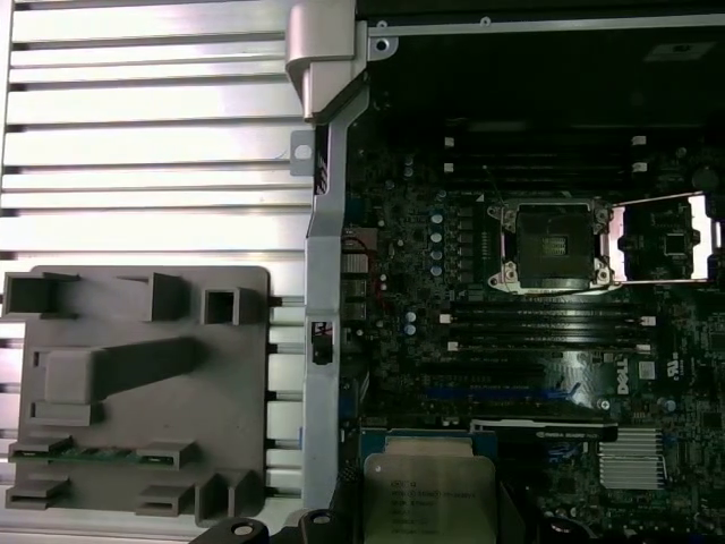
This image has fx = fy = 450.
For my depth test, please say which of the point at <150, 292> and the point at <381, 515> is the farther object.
The point at <150, 292>.

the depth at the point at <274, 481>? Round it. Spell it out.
Thirty-seven centimetres.

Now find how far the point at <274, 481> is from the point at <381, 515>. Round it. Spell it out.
Twenty-six centimetres.

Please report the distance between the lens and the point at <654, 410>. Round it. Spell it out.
Thirty-three centimetres.

